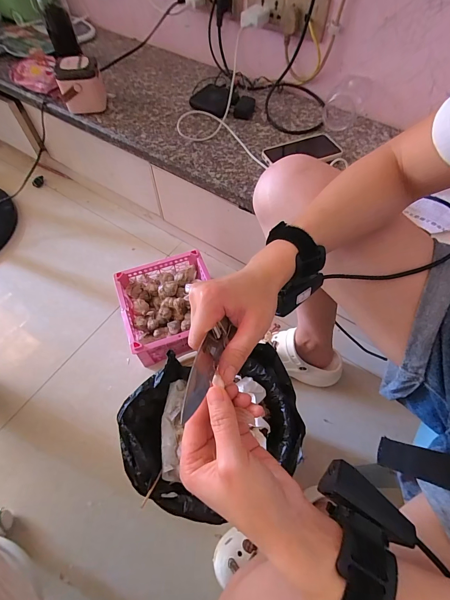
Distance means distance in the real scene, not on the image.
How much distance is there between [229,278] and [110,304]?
0.633 meters

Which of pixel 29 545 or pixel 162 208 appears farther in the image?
pixel 162 208

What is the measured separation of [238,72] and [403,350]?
0.818 metres

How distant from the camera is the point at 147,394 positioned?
464 millimetres

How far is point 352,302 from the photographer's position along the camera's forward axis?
38.6 cm

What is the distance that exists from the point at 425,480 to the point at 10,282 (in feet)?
3.307

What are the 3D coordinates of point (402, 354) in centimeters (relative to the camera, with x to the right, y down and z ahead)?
(22.6, 6.9, 38.3)

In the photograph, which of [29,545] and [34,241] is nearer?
[29,545]

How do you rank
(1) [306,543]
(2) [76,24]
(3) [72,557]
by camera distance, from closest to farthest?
1. (1) [306,543]
2. (3) [72,557]
3. (2) [76,24]

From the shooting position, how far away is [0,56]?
860 millimetres

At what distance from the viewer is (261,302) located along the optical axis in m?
0.257

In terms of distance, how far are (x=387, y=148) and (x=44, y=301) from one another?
33.69 inches

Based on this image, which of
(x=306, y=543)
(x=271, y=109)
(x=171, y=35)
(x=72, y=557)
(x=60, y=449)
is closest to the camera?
(x=306, y=543)

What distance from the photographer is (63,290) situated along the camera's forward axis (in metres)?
0.840

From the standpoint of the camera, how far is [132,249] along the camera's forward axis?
0.923m

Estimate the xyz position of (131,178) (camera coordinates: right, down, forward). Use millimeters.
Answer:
(-250, -326, 804)

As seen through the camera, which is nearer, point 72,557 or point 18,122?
point 72,557

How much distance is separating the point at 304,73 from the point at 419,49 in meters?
0.244

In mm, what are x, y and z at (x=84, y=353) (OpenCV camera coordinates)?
(-355, 134, 756)

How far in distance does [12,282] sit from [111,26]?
91.4cm

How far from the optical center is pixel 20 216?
0.989 meters

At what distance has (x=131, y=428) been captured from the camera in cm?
42.5

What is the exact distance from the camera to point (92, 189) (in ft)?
3.503
